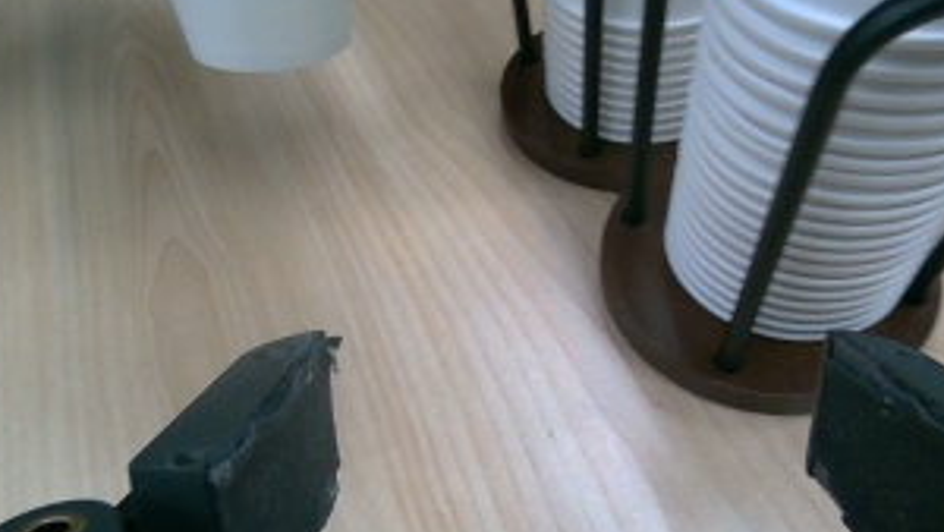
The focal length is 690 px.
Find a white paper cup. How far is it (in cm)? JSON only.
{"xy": [262, 7], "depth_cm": 20.0}
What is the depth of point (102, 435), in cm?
21.6
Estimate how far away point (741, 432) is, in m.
0.201
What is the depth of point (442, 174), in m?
0.272
